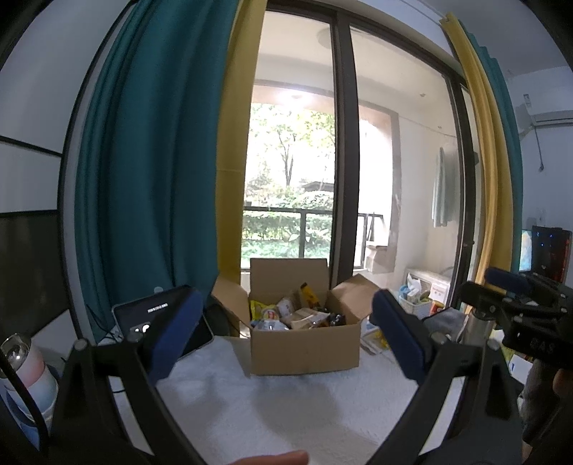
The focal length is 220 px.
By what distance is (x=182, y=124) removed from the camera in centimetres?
39.9

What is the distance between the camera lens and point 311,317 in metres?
0.50

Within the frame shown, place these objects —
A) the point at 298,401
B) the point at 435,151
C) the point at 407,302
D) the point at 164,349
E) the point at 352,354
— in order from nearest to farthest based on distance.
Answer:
1. the point at 164,349
2. the point at 298,401
3. the point at 352,354
4. the point at 407,302
5. the point at 435,151

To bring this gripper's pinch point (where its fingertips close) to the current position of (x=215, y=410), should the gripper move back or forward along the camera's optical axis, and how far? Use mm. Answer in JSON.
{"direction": "forward", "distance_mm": 162}

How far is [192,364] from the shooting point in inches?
16.41

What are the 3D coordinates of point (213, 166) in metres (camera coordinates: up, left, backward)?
(0.136, 0.153, -0.440)

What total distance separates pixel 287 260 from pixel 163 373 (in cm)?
60.1

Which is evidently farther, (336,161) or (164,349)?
(336,161)

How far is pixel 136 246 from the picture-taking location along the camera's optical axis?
41.1 centimetres

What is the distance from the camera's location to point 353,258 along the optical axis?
700 mm

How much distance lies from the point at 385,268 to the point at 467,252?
129.7 cm

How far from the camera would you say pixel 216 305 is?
581 mm

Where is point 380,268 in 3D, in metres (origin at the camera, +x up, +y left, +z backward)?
(-0.411, -1.026, -2.141)

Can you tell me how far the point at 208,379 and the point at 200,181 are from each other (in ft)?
1.45

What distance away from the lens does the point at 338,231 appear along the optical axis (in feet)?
2.26

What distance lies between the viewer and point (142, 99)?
1.095 ft

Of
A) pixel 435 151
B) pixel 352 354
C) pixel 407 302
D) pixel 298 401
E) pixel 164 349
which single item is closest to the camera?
pixel 164 349

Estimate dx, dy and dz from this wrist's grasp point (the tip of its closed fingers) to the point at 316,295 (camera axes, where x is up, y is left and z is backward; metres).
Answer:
(-0.173, -0.100, -0.531)

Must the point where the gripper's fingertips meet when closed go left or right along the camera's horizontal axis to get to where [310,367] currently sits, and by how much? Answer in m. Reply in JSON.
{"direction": "right", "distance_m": 0.058}

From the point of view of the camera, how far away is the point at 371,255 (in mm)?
2129

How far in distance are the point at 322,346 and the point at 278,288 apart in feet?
0.79

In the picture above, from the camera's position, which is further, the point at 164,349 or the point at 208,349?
the point at 208,349

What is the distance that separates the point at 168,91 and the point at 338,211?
0.60 metres

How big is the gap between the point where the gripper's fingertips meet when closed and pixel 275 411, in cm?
36.6

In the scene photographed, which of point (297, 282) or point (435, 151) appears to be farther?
point (435, 151)

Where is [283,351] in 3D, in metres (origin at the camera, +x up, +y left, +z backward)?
(-0.262, 0.002, -0.414)

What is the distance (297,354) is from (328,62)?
3.312 feet
